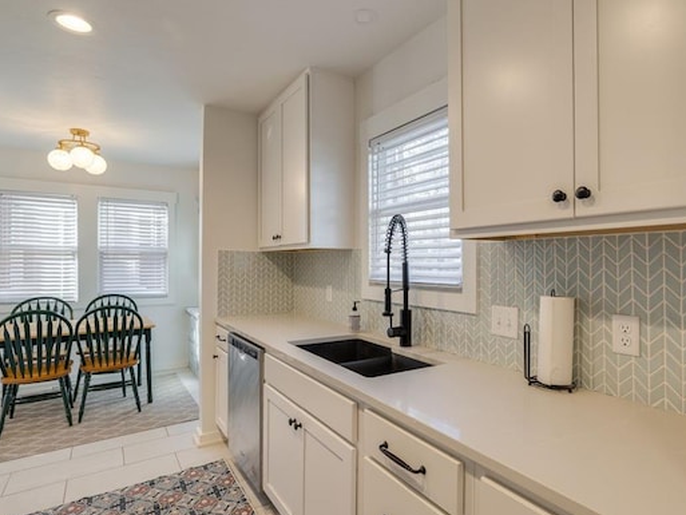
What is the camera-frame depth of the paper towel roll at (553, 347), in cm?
129.3
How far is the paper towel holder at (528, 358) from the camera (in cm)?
140.6
